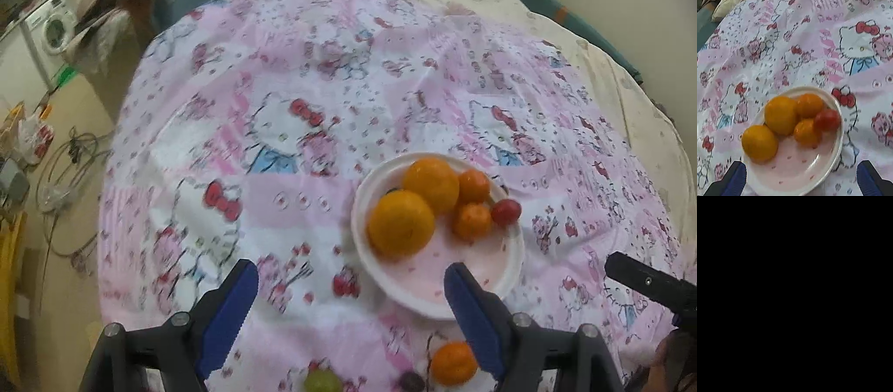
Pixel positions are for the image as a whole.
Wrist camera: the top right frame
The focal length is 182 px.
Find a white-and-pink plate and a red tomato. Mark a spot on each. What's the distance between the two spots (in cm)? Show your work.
White-and-pink plate: pixel (797, 177), depth ≈ 26.7 cm
Red tomato: pixel (828, 119), depth ≈ 23.9 cm
Difference across the image ≈ 9.8 cm
Depth difference = 26.7 − 23.9 = 2.8 cm
Distance = √(difference across the image² + depth difference²) = √(9.8² + 2.8²) = 10.2 cm
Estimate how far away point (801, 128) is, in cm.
26.8
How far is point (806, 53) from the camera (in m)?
0.375
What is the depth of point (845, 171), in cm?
23.0
